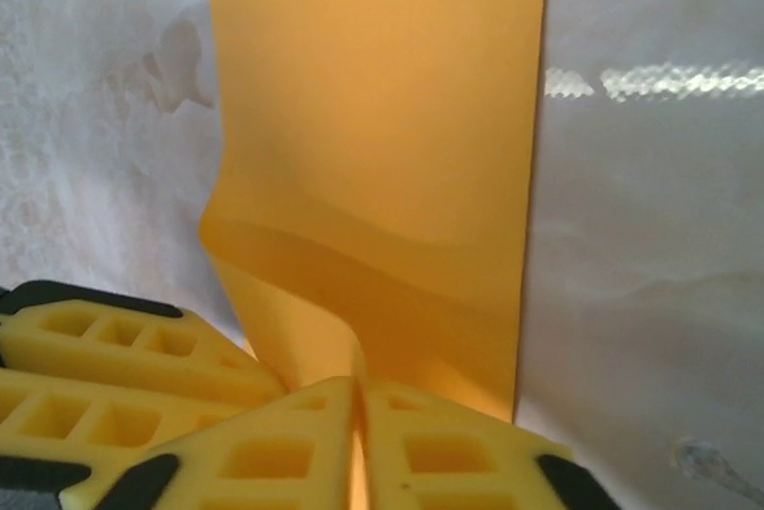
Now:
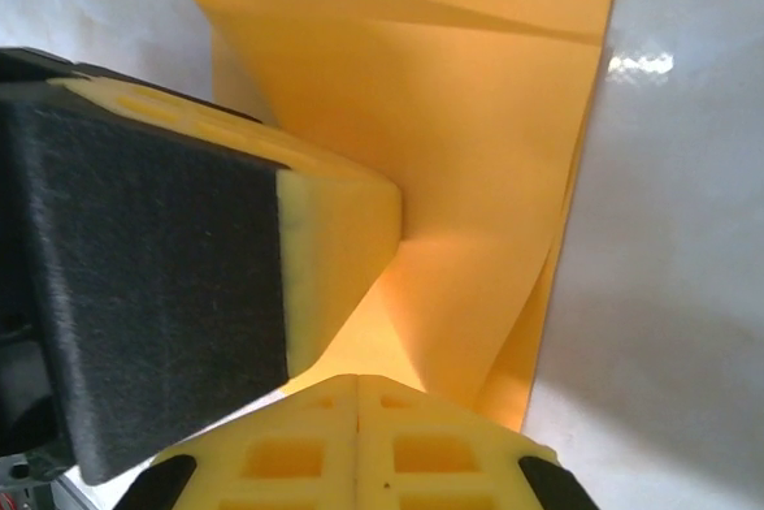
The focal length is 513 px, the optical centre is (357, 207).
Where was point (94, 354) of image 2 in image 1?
out of view
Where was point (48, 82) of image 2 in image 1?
moved
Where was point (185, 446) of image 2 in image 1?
on the gripper
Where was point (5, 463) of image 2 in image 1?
out of view
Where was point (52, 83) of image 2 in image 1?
moved
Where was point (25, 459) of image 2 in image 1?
out of view
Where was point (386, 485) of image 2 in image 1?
on the gripper
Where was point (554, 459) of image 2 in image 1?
on the gripper
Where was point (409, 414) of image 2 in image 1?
on the gripper
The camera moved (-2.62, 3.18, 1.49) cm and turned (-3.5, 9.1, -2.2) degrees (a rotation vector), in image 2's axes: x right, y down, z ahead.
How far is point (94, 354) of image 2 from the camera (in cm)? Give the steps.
In image 1: out of view, so can't triangulate
Depth by eye ≈ 6.1 cm
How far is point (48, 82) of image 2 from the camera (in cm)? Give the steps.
In image 1: it moved, so can't triangulate
Depth by eye ≈ 6.5 cm
